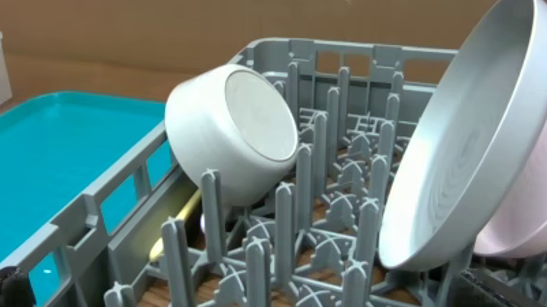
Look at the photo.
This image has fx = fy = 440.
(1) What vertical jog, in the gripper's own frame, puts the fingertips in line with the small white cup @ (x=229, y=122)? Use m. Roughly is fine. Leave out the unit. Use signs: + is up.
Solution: -0.06
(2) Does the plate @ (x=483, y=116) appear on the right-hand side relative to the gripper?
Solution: yes
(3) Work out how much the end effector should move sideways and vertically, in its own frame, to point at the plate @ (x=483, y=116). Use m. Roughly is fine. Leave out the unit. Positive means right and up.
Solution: (0.16, -0.04)
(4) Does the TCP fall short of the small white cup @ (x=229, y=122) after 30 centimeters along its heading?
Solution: no
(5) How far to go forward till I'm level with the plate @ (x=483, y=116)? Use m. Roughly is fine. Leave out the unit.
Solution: 0.19
